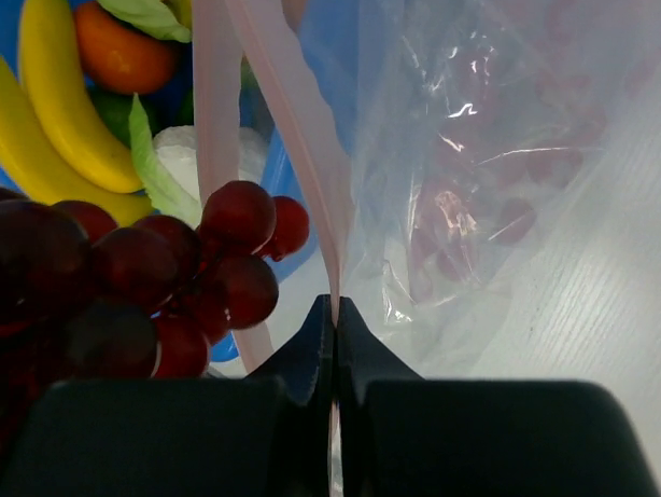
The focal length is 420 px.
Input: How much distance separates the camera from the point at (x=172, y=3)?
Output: 23.3 centimeters
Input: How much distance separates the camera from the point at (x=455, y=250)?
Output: 29.2 centimeters
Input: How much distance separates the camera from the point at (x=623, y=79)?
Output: 22.0 centimeters
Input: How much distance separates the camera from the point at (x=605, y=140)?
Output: 23.1 centimeters
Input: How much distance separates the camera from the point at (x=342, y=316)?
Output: 12.0 centimeters
